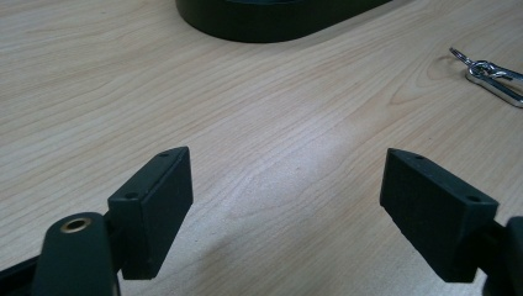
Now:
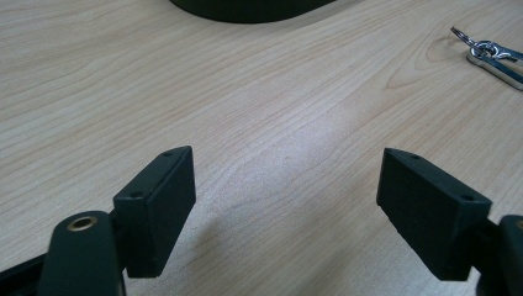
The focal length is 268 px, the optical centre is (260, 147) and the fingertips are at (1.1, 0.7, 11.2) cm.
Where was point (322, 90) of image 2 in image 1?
[330, 106]
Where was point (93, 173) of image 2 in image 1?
[118, 181]
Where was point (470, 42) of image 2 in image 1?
[468, 62]
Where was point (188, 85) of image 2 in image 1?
[205, 100]
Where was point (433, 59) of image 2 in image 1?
[434, 77]
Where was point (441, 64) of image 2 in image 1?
[441, 82]
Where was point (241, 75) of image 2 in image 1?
[254, 91]
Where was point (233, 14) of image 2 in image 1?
[245, 33]
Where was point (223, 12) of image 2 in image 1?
[236, 32]
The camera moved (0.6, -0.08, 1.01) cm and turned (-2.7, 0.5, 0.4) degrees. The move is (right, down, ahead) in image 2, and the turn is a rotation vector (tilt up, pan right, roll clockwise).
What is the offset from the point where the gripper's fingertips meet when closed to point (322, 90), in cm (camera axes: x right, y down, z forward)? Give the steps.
In image 1: (330, 106)
Lens distortion: small
Without the rotation = (330, 106) rotated by (2.7, -0.5, -0.4) degrees = (328, 93)
Parallax in x = 328 - 322 = 6 px, too small to triangulate
Depth by eye ≈ 16.2 cm
Right of the camera = (x - centre x) · depth / focal length = (322 - 260) · 16.2 / 268 = 3.7 cm
Down from the camera = (y - centre y) · depth / focal length = (90 - 147) · 16.2 / 268 = -3.4 cm
From the fingertips = (right, down, depth) - fingertips = (3.7, -3.4, 16.2) - (1.1, 0.7, 11.2) = (2.6, -4.1, 5.0) cm
Is that point where the fingertips would close? no
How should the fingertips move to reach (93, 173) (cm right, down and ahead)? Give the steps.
In image 1: (118, 181)
Lens distortion: small
Without the rotation = (118, 181) rotated by (2.7, -0.5, -0.4) degrees = (116, 169)
Parallax in x = 116 - 93 = 23 px
Pixels from centre = 116 - 260 = -144 px
Depth = (focal length · move right - pixels from centre · move ahead) / parallax = (268 · 0.6 - (-144) · 1.01) / 23 = (160.8 - (-145.44)) / 23 = 306.24 / 23 = 13.3 cm
Right of the camera = (x - centre x) · depth / focal length = (93 - 260) · 13.3 / 268 = -8.3 cm
Down from the camera = (y - centre y) · depth / focal length = (173 - 147) · 13.3 / 268 = 1.3 cm
From the fingertips = (right, down, depth) - fingertips = (-8.3, 1.3, 13.3) - (1.1, 0.7, 11.2) = (-9.4, 0.6, 2.1) cm
Is that point where the fingertips would close? no
